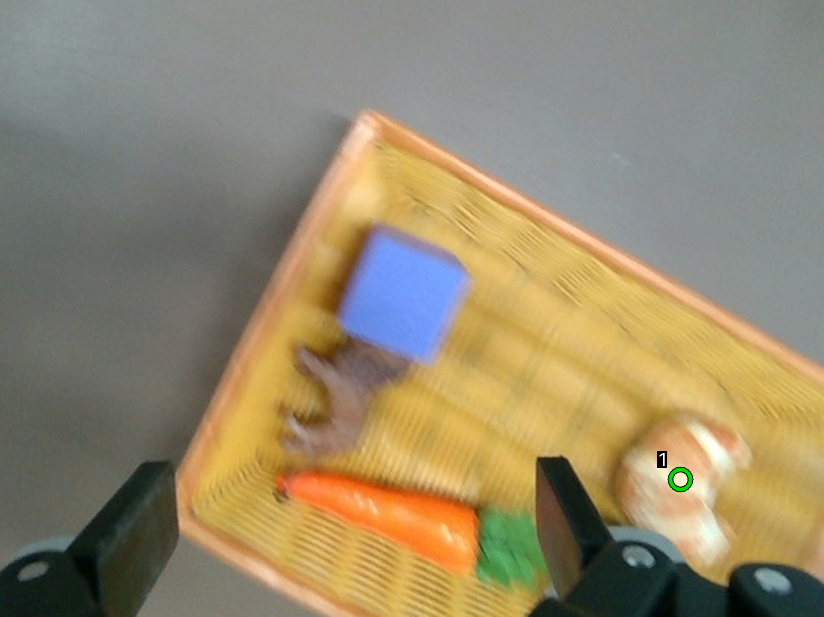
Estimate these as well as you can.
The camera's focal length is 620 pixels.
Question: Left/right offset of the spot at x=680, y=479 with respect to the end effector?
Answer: Right: 19.7 cm

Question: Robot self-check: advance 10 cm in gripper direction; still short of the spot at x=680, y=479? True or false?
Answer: True

